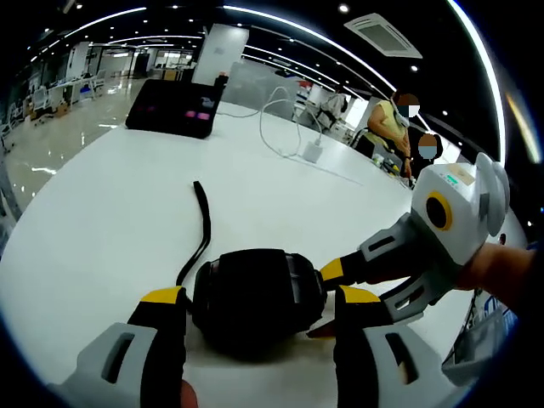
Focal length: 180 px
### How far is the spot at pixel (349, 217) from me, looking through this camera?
0.346 m, roughly.

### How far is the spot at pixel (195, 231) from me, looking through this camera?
0.196 m, roughly.

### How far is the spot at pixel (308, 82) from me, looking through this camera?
5.223 m, roughly.

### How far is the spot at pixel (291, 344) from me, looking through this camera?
0.129 m, roughly.

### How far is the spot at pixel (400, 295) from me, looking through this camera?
0.101 m, roughly.

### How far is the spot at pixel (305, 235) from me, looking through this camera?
0.257 m, roughly.

